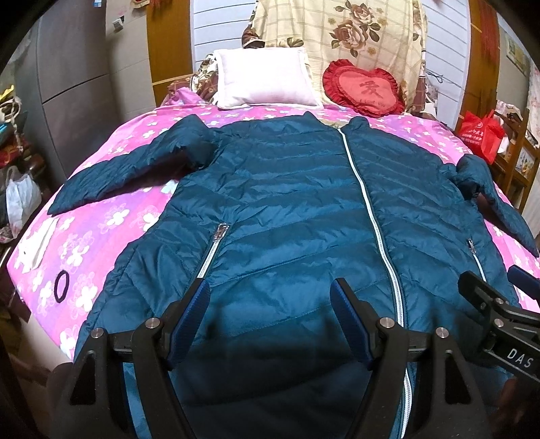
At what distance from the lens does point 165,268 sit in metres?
0.170

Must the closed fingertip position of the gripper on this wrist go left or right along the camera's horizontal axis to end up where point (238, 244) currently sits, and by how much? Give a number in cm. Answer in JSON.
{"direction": "left", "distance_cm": 3.1}

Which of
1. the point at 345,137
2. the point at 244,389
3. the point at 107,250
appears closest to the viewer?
the point at 244,389

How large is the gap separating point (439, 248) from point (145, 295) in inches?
12.07

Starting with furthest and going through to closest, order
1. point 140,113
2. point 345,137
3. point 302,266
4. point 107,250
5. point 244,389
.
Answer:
1. point 140,113
2. point 345,137
3. point 107,250
4. point 302,266
5. point 244,389

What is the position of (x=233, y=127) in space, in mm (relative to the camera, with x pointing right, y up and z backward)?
(-83, 221, -422)

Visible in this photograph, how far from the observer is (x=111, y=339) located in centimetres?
5.8

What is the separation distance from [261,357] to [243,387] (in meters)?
0.026

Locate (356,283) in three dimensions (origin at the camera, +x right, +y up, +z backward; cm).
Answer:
(7.2, -4.8, -15.9)

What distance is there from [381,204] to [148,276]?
0.284m

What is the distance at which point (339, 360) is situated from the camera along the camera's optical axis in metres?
0.115

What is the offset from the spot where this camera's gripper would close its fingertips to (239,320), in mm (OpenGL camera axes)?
(-22, -34, -10)

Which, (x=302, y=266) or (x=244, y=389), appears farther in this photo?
(x=302, y=266)

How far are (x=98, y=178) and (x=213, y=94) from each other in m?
0.696

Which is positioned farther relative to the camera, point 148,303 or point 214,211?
point 214,211

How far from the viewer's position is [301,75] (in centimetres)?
70.2

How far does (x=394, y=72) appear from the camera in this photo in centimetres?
73.7

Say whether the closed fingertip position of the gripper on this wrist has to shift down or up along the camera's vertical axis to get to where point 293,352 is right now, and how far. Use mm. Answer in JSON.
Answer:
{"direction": "down", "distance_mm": 51}

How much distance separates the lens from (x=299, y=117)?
1.513 feet

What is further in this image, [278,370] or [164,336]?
[278,370]

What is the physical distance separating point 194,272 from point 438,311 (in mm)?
231

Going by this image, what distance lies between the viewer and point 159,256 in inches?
6.90

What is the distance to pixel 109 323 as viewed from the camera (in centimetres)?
11.1

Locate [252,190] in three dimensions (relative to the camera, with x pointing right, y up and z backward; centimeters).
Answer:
(-2.3, 4.6, -25.9)

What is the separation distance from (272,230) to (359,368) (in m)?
0.151

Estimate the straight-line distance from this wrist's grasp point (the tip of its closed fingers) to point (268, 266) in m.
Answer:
0.046

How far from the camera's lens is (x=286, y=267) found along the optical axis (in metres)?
0.172
